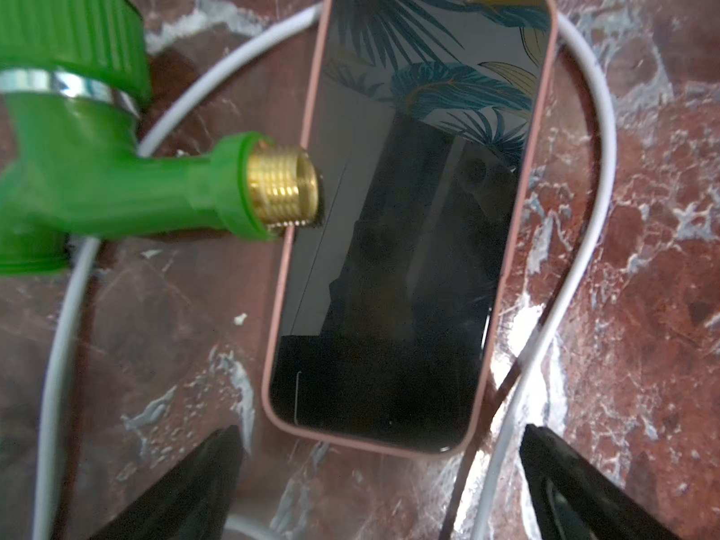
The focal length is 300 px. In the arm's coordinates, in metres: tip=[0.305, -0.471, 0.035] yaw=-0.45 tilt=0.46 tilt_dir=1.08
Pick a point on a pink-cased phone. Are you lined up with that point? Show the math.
Pink-cased phone: at (547, 46)
Going straight down, the gripper lands at: (379, 425)
Gap right in the picture ≈ 0.054 m
Gap up in the picture ≈ 0.117 m
Picture right, in the arm's axes = (cos(yaw), sin(yaw)) = (cos(-0.45), sin(-0.45)) = (0.900, -0.435)
Picture up, in the arm's axes = (-sin(yaw), cos(yaw)) = (0.435, 0.900)
Move = gap right × picture right + gap up × picture up = 0.054 × (0.900, -0.435) + 0.117 × (0.435, 0.900) = (0.099, 0.082) m
Goal = tip + move = (0.305, -0.471) + (0.099, 0.082) = (0.404, -0.389) m
Length of the move = √(0.099² + 0.082²) = 0.129 m
Lined up (within 0.02 m)? 0.129 ≥ 0.02, so no
